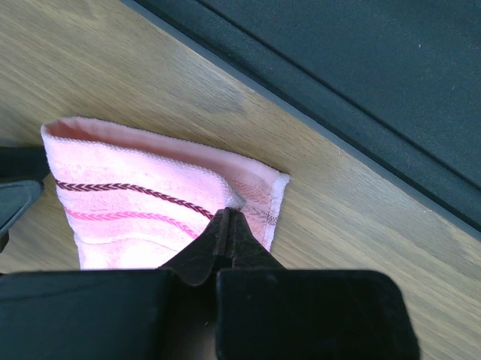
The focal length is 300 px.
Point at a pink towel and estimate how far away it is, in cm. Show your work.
Pixel: (139, 191)
Opposite edges: (57, 193), (283, 190)
Size in the image = √((283 - 57)² + (193 - 190)²) = 226 px
True size ≈ 15.8 cm
Depth = focal length × true size / size in the image = 300 × 15.8 / 226 = 21.0 cm
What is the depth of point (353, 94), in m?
0.153
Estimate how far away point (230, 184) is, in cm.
19.4
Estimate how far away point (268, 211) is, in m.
0.196
